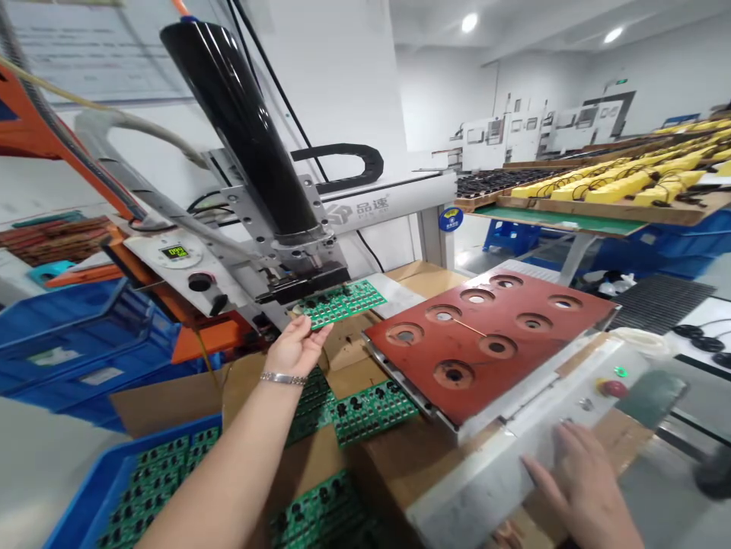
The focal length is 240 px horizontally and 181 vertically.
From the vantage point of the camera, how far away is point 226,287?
1.444ft

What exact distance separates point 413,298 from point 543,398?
12.95 inches

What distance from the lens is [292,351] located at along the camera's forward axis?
32.4 cm

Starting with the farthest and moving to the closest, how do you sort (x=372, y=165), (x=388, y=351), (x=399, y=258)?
(x=399, y=258) > (x=372, y=165) > (x=388, y=351)

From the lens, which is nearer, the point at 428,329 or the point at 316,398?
the point at 428,329

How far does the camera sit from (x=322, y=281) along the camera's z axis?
352 millimetres

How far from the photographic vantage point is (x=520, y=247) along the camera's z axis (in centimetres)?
203.7

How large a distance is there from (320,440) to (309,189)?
0.588 m

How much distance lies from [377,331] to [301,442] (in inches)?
13.75

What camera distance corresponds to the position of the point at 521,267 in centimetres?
144.0

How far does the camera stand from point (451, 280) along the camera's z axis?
64.6 centimetres

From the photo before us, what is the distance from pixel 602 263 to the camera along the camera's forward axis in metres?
1.600

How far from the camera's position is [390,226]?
29.78 inches

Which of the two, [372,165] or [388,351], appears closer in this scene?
[388,351]

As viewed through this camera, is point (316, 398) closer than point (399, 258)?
Yes

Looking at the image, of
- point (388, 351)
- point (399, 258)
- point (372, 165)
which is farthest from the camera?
point (399, 258)

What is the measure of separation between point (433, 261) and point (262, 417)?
630 mm

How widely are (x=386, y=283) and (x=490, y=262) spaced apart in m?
1.802

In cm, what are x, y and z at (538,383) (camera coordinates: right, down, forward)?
(24.6, 20.3, 31.7)

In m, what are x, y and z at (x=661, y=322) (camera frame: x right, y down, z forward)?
(0.808, 0.172, 0.590)

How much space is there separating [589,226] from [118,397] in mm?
1836

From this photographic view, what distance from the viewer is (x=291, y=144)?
0.505 meters

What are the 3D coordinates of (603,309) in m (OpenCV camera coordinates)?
(0.361, 0.070, 0.334)
